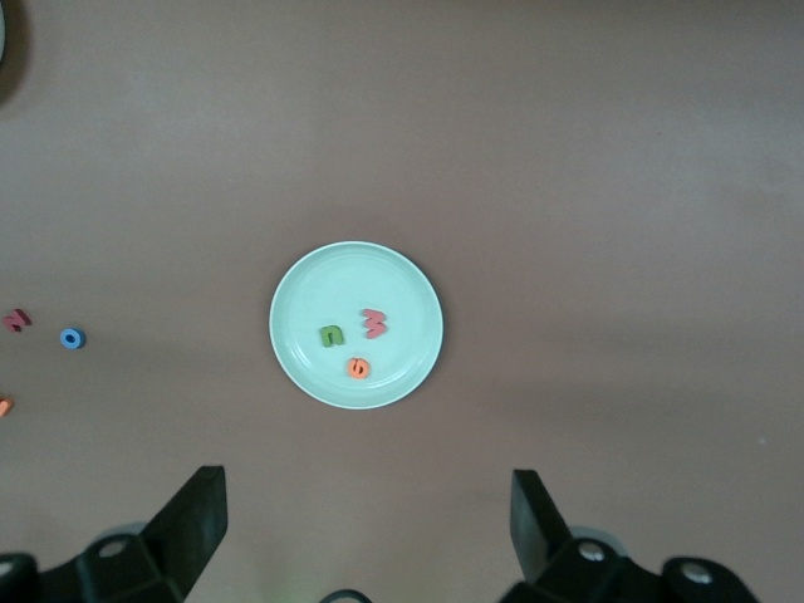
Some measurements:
(1) Distance from the jaw tips to the blue plate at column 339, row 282 along the approach axis? In cm, please.
Solution: 40.6
(2) Should the gripper go up or down in the onboard camera view so it's aimed squarely at the blue plate?
Solution: up
(3) Quick one: lateral offset from the jaws to the blue plate? In cm, please. Positive means right.
Solution: -6.1
